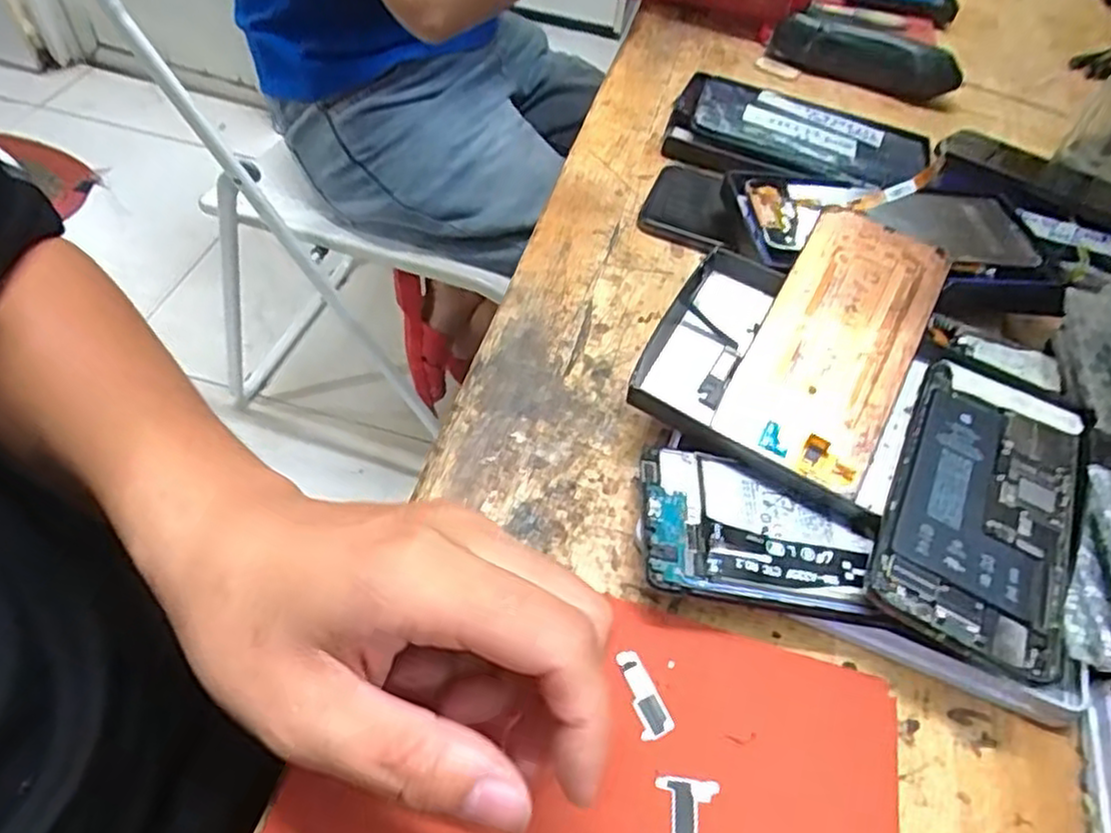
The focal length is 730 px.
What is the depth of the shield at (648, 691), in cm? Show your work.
Opposite edges: (630, 650), (660, 739)
Physical size ≈ 3.4 cm
Apparent size = √((660 − 630)² + (739 − 650)²) = 94 px
Distance = focal length × physical size ÷ apparent size = 730 × 3.4 ÷ 94 = 26.4 cm
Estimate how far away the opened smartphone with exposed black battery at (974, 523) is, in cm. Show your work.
Opposite edges: (1030, 395), (957, 652)
Physical size ≈ 10.8 cm
Apparent size = √((1030 − 957)² + (652 − 395)²) = 267 px
Distance = focal length × physical size ÷ apparent size = 730 × 10.8 ÷ 267 = 29.5 cm
